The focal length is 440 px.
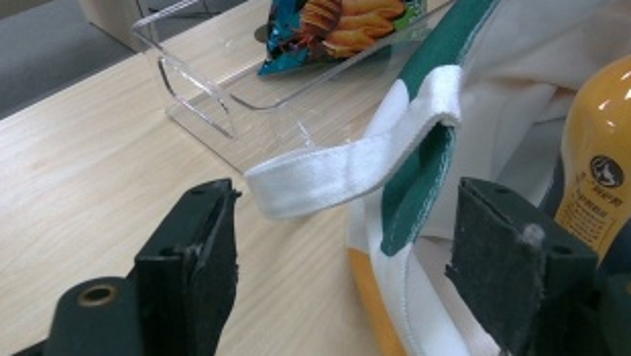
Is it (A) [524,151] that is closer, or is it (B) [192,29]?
(A) [524,151]

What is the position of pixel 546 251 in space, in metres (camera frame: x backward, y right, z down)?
(-0.071, 0.037, 0.012)

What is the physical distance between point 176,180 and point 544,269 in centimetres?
27.6

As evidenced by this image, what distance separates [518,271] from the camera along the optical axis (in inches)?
3.06

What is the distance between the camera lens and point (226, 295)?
91 millimetres

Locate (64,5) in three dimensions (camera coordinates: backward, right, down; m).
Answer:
(-2.079, -1.196, -0.823)

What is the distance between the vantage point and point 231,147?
0.311 meters

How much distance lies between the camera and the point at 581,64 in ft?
0.970

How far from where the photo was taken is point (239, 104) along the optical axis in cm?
23.3

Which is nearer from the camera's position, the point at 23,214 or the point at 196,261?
the point at 196,261

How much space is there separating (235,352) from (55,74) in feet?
5.867

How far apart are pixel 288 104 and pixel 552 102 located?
0.200 metres

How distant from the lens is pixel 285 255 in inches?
10.33

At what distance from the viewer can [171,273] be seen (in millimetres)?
69

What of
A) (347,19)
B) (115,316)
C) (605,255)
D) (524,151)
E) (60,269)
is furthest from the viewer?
(347,19)

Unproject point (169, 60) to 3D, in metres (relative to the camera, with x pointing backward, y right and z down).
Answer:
(-0.283, -0.094, -0.076)

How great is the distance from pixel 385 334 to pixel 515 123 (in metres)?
0.181

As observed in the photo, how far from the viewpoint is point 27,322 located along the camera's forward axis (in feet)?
0.787

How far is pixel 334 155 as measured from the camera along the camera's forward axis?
169mm

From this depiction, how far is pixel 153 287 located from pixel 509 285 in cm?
6.2

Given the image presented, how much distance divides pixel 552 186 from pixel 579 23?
0.505 feet

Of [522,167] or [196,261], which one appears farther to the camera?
[522,167]

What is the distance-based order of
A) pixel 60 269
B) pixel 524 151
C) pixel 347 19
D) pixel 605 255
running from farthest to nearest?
pixel 347 19 → pixel 524 151 → pixel 60 269 → pixel 605 255
